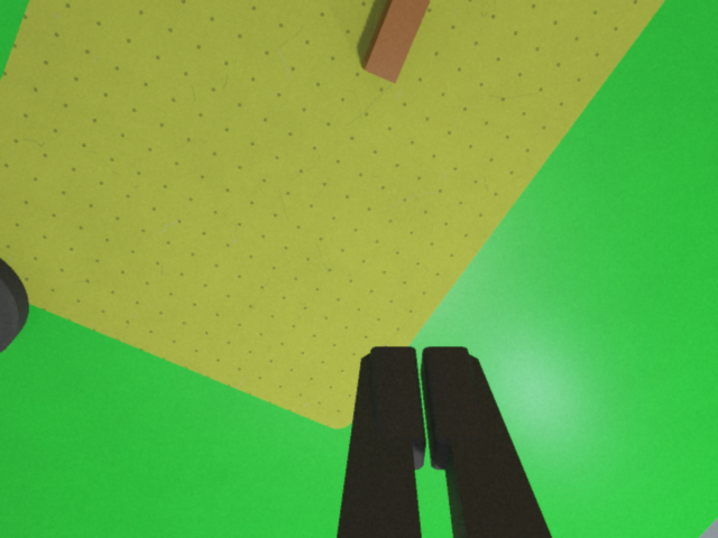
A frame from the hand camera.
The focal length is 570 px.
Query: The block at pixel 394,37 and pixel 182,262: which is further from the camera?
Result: pixel 182,262
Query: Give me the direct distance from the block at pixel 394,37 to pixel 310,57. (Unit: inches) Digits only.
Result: 2.2
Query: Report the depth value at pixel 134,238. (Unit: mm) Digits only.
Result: 399
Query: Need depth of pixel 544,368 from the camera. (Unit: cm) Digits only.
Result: 48.4
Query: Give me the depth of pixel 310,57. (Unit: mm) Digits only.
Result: 359
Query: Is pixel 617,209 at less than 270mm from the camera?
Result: no
